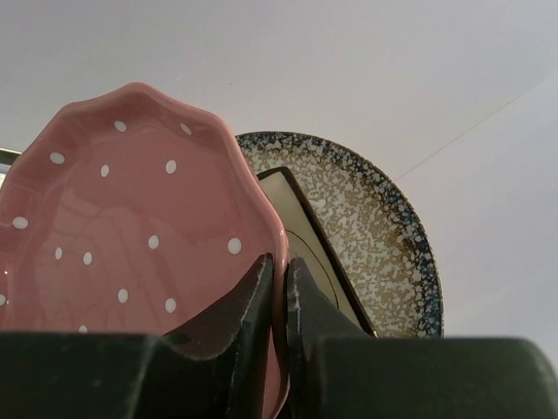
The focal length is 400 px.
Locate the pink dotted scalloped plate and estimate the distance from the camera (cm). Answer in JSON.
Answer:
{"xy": [121, 224], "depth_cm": 19.0}

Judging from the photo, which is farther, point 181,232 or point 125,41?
point 125,41

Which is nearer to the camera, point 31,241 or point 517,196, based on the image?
point 31,241

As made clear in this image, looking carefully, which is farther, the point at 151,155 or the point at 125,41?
the point at 125,41

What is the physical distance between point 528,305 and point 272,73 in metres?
0.49

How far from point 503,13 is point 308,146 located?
1.028ft

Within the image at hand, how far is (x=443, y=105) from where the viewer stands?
0.56 m

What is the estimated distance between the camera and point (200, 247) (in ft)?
0.55

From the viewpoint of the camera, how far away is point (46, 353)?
34 millimetres

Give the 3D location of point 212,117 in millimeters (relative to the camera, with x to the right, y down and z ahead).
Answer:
(-25, -35, 156)

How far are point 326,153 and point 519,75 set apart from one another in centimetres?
42.4

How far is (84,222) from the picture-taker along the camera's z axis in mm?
203

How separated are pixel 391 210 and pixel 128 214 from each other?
0.18 meters

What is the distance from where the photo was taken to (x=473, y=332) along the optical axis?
23.56 inches

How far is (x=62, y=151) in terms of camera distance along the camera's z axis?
0.678 feet

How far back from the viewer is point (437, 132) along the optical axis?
2.028ft

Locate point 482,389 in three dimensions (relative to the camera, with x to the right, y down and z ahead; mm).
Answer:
(16, 14, 31)

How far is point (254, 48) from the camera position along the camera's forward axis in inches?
14.61
